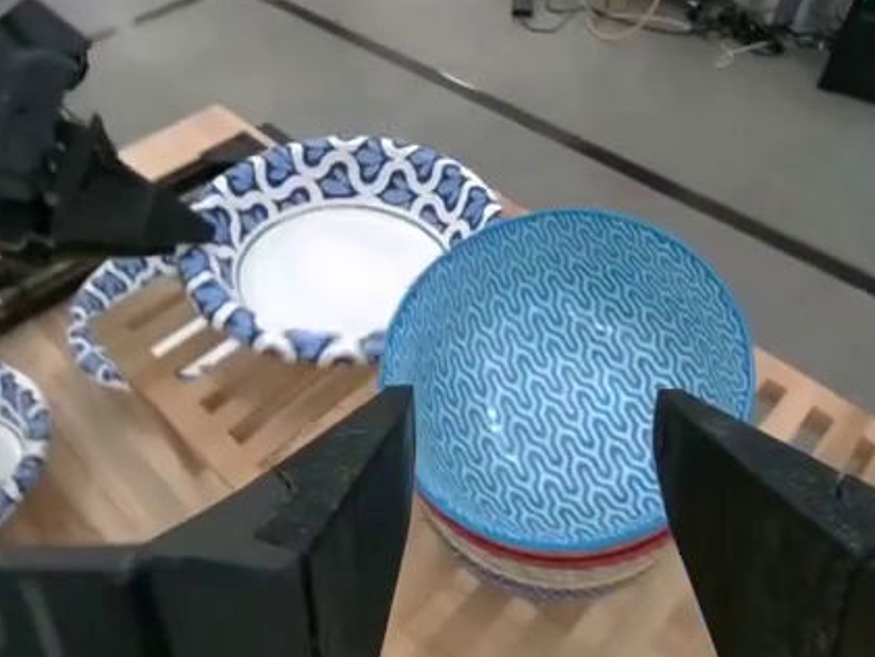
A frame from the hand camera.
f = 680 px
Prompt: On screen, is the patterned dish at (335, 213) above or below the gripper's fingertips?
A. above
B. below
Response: A

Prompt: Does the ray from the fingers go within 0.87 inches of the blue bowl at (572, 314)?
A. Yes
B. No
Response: B

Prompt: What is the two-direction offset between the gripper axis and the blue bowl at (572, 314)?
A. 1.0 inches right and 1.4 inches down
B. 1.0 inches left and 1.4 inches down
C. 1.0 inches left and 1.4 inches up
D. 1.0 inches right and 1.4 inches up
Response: A

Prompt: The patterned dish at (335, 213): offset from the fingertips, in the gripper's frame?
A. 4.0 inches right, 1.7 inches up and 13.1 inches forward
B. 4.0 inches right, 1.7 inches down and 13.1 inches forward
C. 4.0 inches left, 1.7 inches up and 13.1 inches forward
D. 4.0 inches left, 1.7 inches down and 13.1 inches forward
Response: D

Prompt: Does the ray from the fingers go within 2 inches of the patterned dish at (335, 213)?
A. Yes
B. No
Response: B

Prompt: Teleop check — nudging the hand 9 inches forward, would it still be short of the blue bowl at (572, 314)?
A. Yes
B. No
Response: B

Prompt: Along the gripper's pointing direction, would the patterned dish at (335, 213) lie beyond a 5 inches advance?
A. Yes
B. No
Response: A

